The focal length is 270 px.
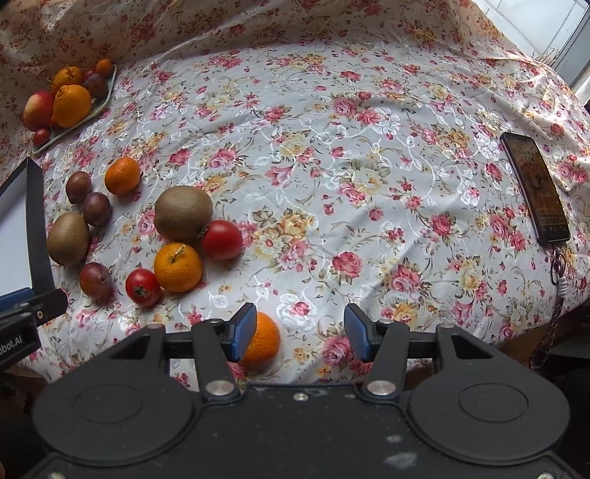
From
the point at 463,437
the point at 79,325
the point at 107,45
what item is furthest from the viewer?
the point at 107,45

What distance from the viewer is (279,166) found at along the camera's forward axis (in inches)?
10.38

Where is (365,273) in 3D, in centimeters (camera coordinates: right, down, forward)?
(5.4, 2.7, 23.2)

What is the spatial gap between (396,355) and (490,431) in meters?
0.036

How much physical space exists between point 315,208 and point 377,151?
0.095 m

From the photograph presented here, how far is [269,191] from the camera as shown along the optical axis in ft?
0.835

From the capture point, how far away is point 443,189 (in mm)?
258

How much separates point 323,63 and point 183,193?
269 mm

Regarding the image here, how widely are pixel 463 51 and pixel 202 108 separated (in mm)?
464

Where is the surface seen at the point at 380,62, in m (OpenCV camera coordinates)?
(0.115, -0.264, 0.331)

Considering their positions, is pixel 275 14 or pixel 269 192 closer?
pixel 269 192

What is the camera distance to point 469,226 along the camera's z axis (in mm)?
246

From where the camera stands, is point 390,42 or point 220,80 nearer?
point 220,80

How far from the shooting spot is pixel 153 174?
26.2 cm

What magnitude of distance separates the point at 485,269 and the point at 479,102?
0.855 ft

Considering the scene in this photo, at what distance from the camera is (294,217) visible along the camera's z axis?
24.6 centimetres

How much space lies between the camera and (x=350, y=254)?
237 mm

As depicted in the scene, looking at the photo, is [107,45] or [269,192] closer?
[269,192]

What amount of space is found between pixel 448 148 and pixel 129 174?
35.1cm

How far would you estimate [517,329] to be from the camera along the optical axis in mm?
226

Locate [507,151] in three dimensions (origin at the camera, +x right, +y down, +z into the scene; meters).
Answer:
(0.273, -0.120, 0.277)

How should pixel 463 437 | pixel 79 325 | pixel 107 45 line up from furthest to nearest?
pixel 107 45 > pixel 79 325 > pixel 463 437

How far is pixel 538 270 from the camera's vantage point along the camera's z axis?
9.15 inches
